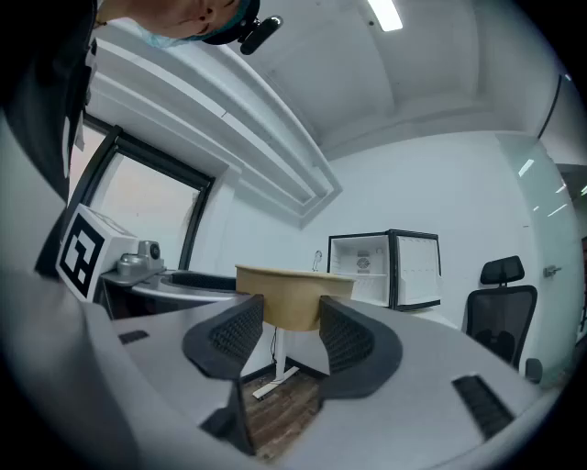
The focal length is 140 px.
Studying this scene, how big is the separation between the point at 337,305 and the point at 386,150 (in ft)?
6.048

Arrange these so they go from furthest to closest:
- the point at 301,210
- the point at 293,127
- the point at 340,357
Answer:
the point at 301,210 → the point at 293,127 → the point at 340,357

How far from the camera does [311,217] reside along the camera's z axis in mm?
1612

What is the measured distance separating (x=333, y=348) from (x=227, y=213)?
3.232 ft

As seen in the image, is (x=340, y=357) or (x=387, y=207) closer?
(x=340, y=357)

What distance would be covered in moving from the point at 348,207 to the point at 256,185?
934 millimetres

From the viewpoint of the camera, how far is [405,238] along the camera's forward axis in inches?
27.58

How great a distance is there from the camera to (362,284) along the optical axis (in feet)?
3.088

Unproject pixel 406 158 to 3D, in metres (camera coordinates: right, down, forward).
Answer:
(1.172, -0.758, 1.114)

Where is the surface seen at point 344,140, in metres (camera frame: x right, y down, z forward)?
(0.707, -1.273, 1.698)

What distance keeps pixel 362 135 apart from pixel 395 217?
126.6 cm

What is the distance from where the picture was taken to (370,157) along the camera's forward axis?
137.8 cm

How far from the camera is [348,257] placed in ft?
3.481

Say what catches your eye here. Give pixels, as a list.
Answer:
- open mini fridge (386,269)

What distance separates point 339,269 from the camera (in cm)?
104.5

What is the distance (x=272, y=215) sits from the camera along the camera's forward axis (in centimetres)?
134.9

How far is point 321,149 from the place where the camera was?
1897 millimetres

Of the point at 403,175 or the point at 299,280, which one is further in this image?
the point at 403,175
